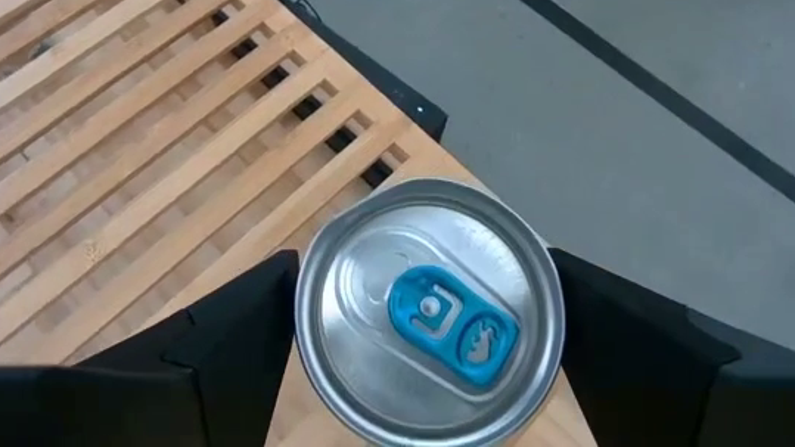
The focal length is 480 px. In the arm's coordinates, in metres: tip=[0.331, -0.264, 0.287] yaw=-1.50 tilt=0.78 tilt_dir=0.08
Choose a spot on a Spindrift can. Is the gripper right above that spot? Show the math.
Spindrift can: at (432, 316)
Spot straight below the gripper: (423, 266)
Error right in the image ≈ 0.000 m
Error up in the image ≈ -0.014 m
Image right, in the arm's axes = (cos(yaw), sin(yaw)) = (cos(-1.50), sin(-1.50)) = (0.071, -0.997)
Image up, in the arm's axes = (-sin(yaw), cos(yaw)) = (0.997, 0.071)
Move = error right × image right + error up × image up = 0.000 × (0.071, -0.997) + (-0.014) × (0.997, 0.071) = (-0.014, -0.001) m
Target = tip + move = (0.331, -0.264) + (-0.014, -0.001) = (0.317, -0.265) m
Distance to move = √((-0.014)² + (-0.001)²) = 0.014 m
Lined up (within 0.02 m)? 0.014 < 0.02, so yes
